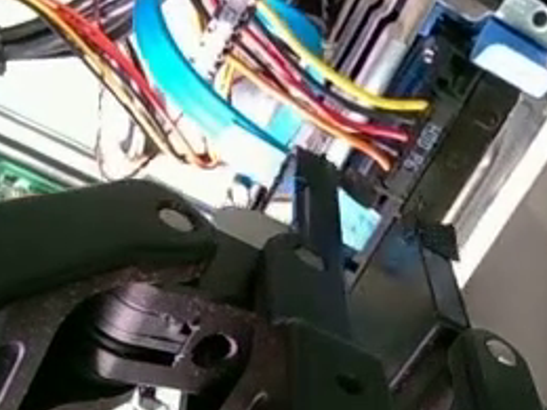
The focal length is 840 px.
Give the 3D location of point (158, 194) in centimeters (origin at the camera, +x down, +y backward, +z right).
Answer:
(-0.1, -11.5, -1.5)

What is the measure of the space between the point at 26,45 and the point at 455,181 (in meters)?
0.153

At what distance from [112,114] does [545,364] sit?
18.5 cm

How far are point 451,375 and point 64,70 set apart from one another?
0.248 m

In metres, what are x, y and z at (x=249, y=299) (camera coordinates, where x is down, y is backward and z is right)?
(0.013, -0.114, -0.003)

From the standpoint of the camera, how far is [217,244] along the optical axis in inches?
4.50

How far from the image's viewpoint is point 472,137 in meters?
0.186

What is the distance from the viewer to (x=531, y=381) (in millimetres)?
119

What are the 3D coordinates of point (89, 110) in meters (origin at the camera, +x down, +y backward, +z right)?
(-0.036, -0.335, -0.071)

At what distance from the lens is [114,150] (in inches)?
13.13

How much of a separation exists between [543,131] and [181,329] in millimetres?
111

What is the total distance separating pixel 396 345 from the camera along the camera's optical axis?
0.133 meters

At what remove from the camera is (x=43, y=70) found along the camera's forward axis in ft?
1.083

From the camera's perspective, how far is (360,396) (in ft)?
0.295

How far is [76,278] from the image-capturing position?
3.61 inches

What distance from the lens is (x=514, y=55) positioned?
17.1 centimetres
